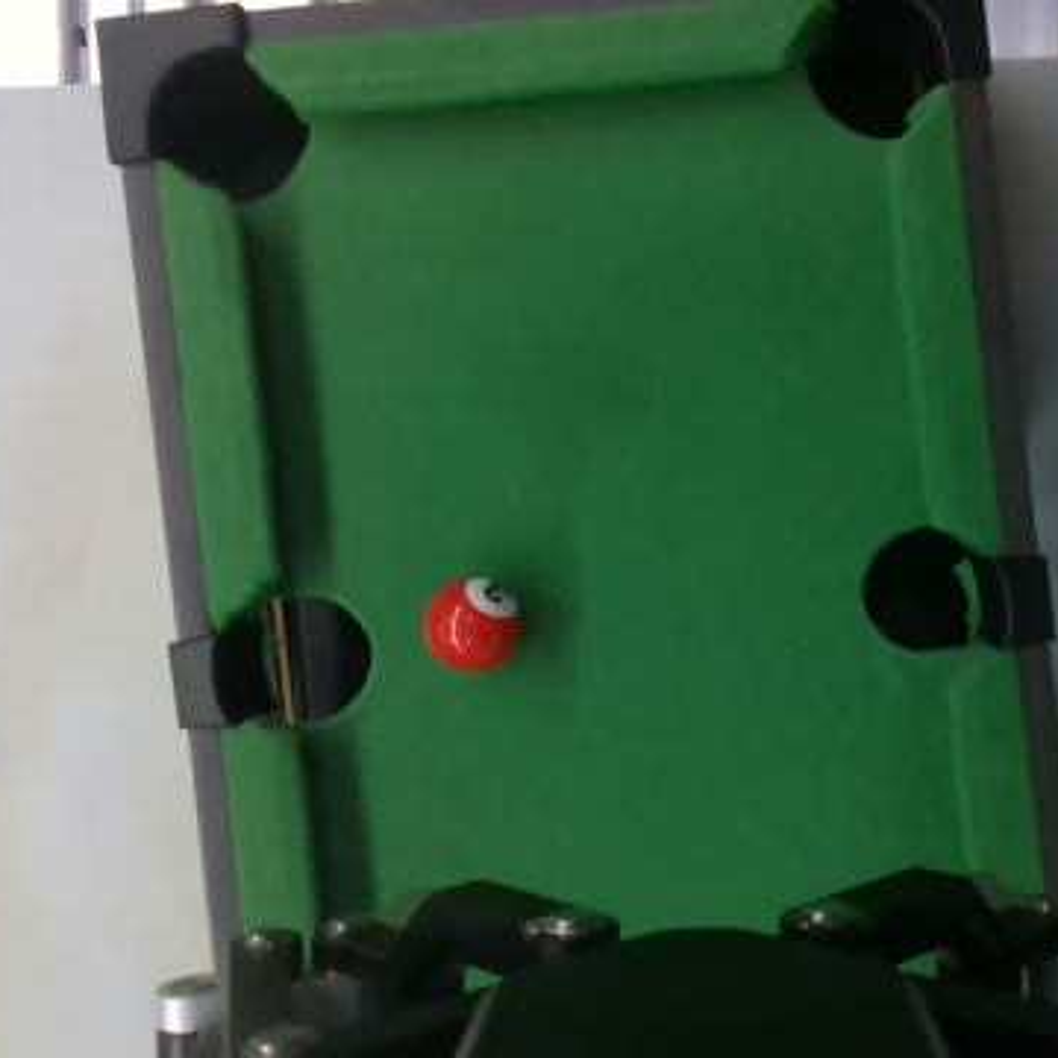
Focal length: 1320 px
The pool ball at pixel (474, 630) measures 2.4 cm across.
